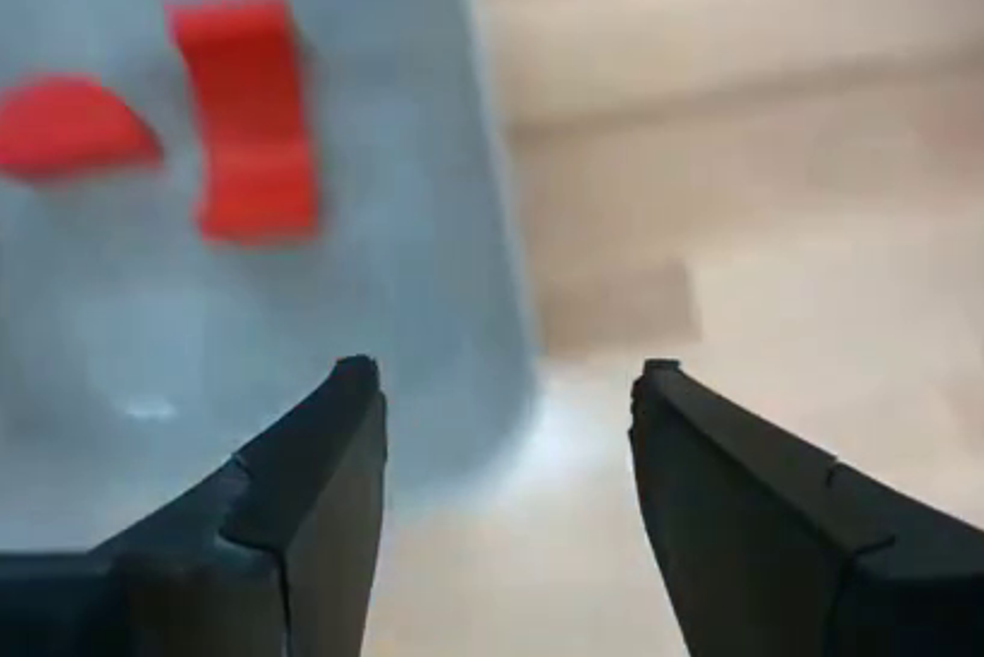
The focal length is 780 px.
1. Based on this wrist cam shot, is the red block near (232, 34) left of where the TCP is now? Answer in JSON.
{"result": true}
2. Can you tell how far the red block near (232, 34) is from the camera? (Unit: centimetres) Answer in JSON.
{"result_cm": 19.6}
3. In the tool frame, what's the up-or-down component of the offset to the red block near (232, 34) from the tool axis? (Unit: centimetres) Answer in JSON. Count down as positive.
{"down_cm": -4.1}
